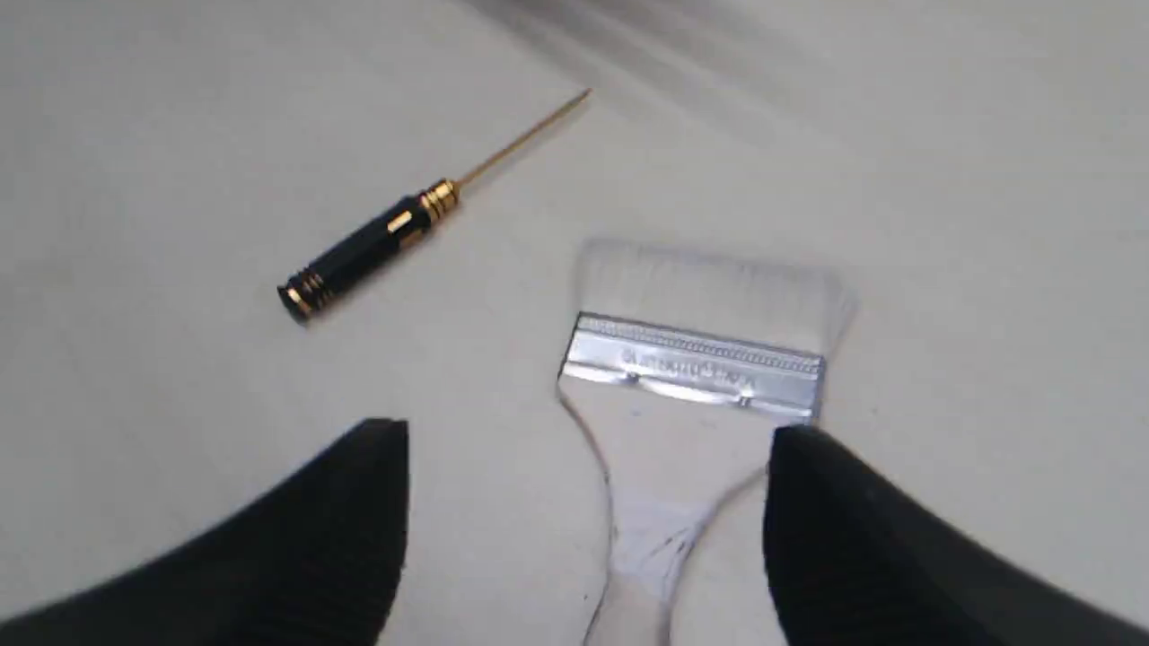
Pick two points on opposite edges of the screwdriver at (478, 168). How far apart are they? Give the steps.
Real size ≈ 17.3 cm
Opposite edges: (286, 308), (589, 89)
Size in the image = √((589 − 286)² + (308 − 89)²) = 374 px
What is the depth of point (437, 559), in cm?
27.5
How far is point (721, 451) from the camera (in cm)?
28.2
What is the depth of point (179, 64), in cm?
43.7
